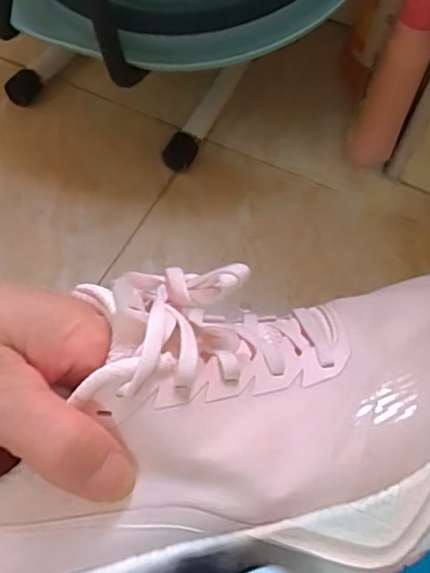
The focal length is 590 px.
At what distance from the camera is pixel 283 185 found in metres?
0.614

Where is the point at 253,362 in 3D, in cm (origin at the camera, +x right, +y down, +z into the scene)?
(1.3, 2.7, 21.2)

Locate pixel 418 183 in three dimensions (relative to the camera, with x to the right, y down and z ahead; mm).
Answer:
(216, -110, 624)

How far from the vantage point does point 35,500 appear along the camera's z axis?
191mm

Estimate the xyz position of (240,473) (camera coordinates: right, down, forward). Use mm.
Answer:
(8, 62, 200)

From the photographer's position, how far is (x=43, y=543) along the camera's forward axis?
0.194 m

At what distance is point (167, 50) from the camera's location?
0.484 m

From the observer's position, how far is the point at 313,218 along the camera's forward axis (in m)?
0.596

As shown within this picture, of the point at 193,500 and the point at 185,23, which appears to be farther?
the point at 185,23

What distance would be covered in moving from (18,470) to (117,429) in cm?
3.4

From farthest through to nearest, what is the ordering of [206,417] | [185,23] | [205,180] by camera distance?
[205,180] → [185,23] → [206,417]

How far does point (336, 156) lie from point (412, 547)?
49.9 cm

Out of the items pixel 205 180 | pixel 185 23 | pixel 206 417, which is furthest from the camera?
pixel 205 180

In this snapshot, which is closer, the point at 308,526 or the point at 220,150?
the point at 308,526

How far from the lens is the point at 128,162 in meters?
0.611

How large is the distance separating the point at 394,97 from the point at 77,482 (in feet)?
1.678

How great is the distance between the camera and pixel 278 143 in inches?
25.92

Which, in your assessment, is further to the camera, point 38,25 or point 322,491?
point 38,25

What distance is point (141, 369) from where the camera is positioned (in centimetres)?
18.7

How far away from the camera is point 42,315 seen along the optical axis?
7.42 inches

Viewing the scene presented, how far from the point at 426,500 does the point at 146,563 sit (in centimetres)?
9.8

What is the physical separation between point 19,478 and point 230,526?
2.86 inches

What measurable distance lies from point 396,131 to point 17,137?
395 mm
